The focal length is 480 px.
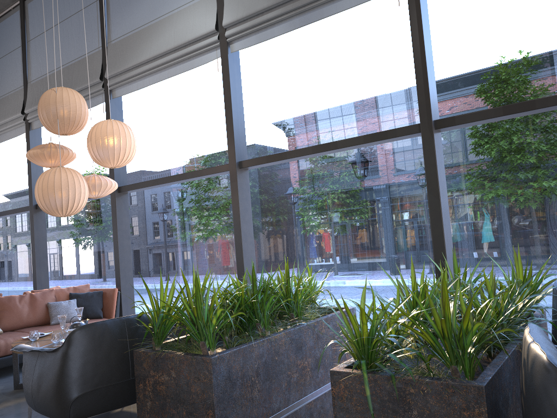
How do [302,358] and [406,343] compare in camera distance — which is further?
[302,358]

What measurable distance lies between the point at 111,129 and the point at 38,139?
3759 mm

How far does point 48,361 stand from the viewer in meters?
3.14

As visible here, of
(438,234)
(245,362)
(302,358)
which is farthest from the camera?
(438,234)

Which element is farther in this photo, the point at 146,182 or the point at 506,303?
the point at 146,182

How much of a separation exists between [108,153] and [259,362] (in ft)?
8.48

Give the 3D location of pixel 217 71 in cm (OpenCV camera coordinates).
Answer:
(-66, -149, 524)

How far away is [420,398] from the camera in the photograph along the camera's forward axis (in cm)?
204

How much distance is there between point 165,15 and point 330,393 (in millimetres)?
4554

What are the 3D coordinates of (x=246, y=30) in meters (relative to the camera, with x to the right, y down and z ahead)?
(-0.33, -1.85, 4.99)

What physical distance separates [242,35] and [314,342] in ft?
10.5

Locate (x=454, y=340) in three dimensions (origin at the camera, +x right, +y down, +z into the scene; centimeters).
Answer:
(78, 58, 214)

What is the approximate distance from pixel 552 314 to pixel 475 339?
828 millimetres

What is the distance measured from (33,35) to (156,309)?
21.1ft

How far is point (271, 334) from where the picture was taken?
10.8 feet

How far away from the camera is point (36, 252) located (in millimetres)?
7404

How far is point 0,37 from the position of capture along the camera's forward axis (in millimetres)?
8129

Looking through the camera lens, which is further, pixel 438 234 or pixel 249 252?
pixel 249 252

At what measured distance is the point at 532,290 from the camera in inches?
130

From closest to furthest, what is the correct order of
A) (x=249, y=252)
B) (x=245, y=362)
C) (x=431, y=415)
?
(x=431, y=415)
(x=245, y=362)
(x=249, y=252)

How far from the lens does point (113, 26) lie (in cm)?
630

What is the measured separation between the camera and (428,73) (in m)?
3.90

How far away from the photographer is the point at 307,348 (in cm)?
355
